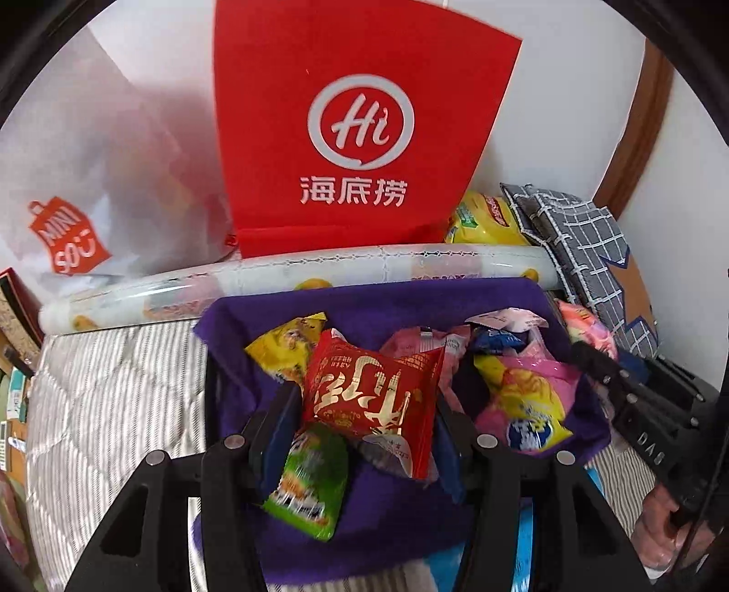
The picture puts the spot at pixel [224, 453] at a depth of 68 millimeters.
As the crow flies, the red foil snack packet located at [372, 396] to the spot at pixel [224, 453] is 55 millimeters.
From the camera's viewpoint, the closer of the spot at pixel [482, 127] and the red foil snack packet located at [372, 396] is the red foil snack packet located at [372, 396].
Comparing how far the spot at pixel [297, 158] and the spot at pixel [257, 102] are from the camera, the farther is the spot at pixel [297, 158].
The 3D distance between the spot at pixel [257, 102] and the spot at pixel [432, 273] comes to 210 millimeters.
